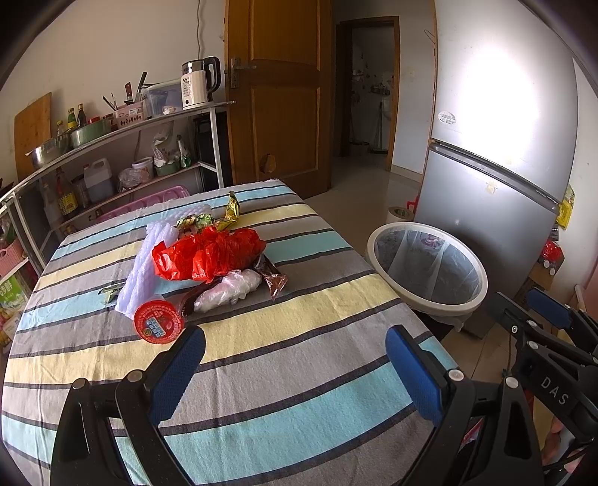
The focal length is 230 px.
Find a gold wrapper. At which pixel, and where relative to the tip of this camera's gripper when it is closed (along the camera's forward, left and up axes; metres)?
(232,211), offset (0.220, 0.102, 0.115)

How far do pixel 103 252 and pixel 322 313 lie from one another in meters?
0.382

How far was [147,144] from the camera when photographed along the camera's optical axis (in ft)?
3.258

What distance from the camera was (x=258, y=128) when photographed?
43.50 inches

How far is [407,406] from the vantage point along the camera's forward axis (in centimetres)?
13.8

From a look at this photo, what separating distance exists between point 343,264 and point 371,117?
3.629 m

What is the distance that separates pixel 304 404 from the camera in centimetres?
14.8

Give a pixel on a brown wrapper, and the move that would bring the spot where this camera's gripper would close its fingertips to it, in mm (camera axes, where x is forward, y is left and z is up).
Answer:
(275, 280), offset (99, 21, 16)

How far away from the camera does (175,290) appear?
24.0 centimetres

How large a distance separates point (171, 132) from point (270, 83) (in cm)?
59.4

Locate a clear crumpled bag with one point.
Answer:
(228, 290)

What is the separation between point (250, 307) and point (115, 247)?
29.4cm

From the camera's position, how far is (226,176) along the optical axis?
3.902 ft

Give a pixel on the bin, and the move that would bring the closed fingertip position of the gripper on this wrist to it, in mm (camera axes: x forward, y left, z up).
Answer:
(428, 271), offset (333, -302, 13)

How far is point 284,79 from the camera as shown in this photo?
1.011 metres

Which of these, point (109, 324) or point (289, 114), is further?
point (289, 114)

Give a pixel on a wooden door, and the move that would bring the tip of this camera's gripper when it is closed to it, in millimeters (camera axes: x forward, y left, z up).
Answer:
[277, 93], offset (912, 110, 983)

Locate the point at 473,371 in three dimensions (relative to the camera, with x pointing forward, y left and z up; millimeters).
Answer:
(581, -645, -399)

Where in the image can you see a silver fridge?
[497, 149]

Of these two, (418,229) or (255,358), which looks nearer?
(255,358)

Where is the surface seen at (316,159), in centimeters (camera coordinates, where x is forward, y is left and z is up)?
(150.6, -14.2, 72.3)

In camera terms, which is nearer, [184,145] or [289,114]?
[184,145]

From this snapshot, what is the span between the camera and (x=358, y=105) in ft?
8.694
